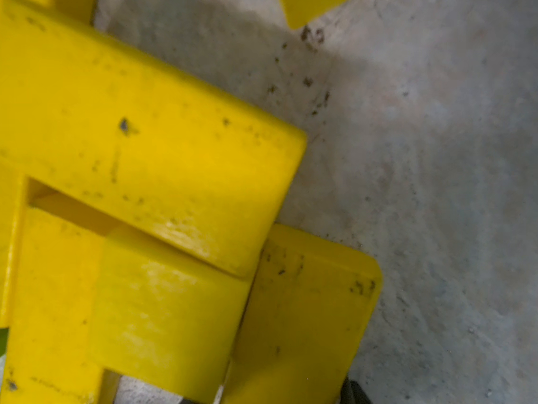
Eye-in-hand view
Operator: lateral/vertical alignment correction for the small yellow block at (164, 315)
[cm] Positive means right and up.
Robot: (-2.3, 3.8)
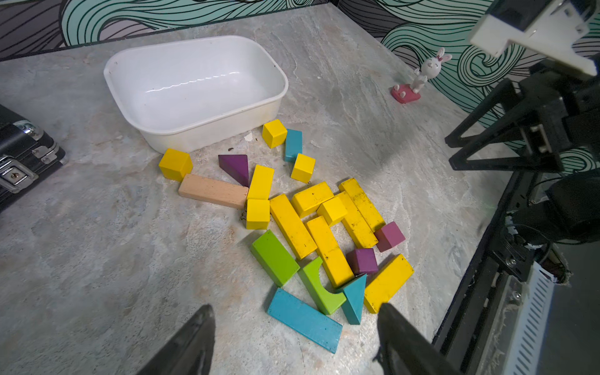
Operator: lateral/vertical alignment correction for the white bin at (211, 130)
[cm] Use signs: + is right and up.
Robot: (-12.1, 2.5)
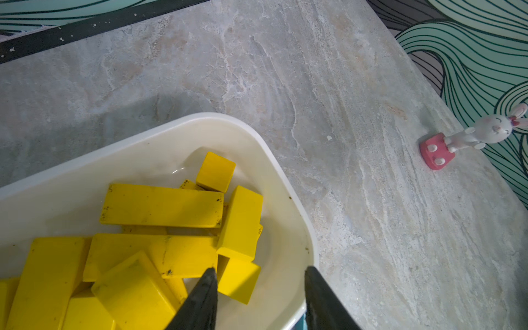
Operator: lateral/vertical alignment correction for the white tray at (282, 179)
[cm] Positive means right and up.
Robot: (1.8, 1.0)
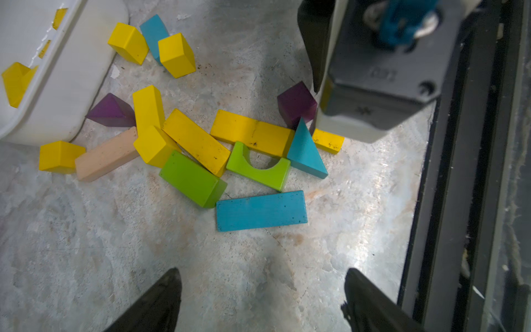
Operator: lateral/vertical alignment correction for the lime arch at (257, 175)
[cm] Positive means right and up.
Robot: (-0.4, 0.3)
